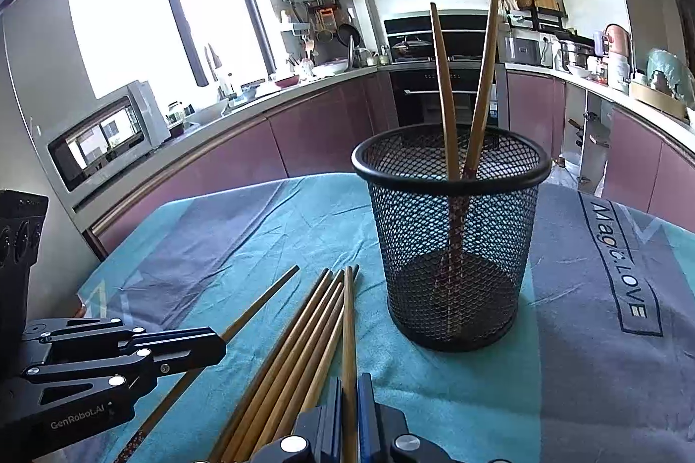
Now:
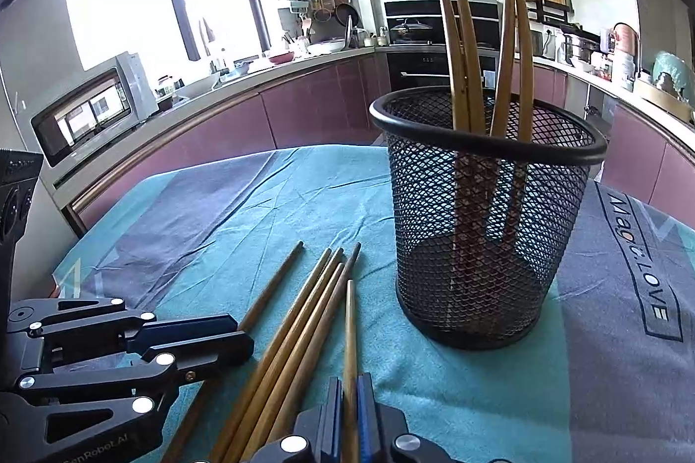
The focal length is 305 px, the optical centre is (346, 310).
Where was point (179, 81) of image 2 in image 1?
[189, 107]
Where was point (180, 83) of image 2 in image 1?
[190, 109]
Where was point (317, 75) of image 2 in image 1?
[323, 98]
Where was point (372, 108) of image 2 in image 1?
[354, 156]
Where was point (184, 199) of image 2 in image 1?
[201, 226]
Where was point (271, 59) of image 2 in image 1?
[277, 83]
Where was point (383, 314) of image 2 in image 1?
[376, 324]
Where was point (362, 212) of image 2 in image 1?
[360, 236]
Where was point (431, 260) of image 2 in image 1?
[414, 279]
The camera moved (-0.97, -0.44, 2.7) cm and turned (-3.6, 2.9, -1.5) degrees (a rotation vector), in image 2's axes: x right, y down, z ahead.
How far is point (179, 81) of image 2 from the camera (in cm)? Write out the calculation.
In image 1: (189, 107)
Lens distortion: too large to triangulate
Estimated depth ≈ 93.1 cm
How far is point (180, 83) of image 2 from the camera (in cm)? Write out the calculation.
In image 1: (190, 109)
Lens distortion: too large to triangulate
Estimated depth ≈ 93.8 cm
